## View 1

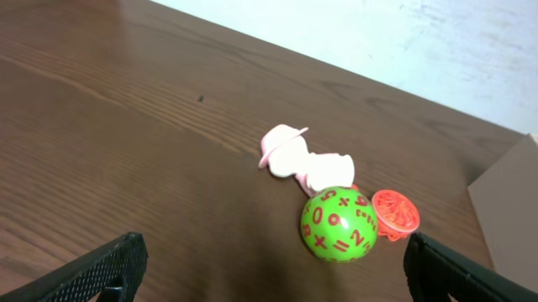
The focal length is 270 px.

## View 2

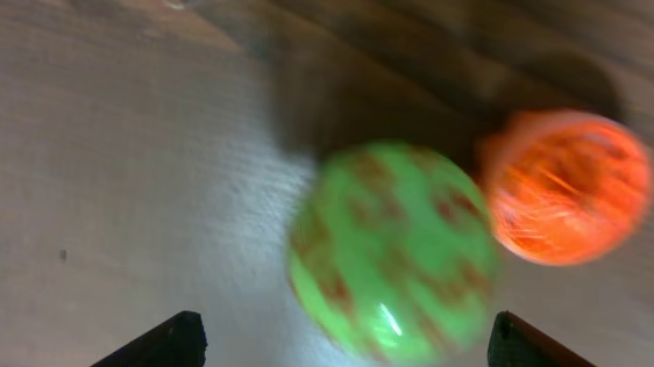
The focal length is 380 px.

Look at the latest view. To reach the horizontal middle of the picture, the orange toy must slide left.
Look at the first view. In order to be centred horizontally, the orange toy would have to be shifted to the left.
